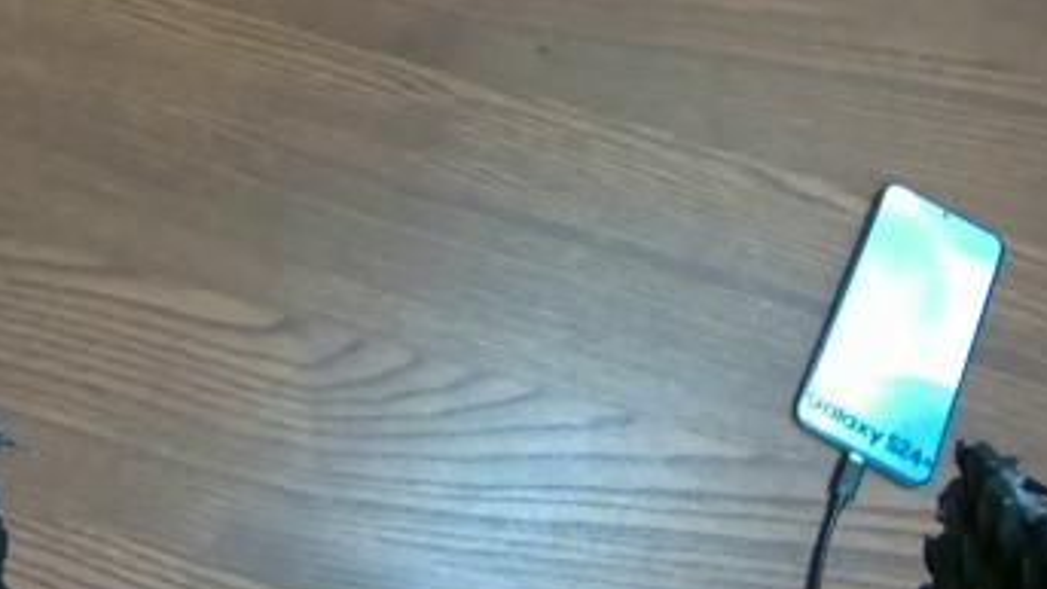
Camera-to-phone range? Tell me briefly.
Somewhere near 552 millimetres.

For my lab report, what is the width of the phone? Tell me briefly.
roughly 78 millimetres

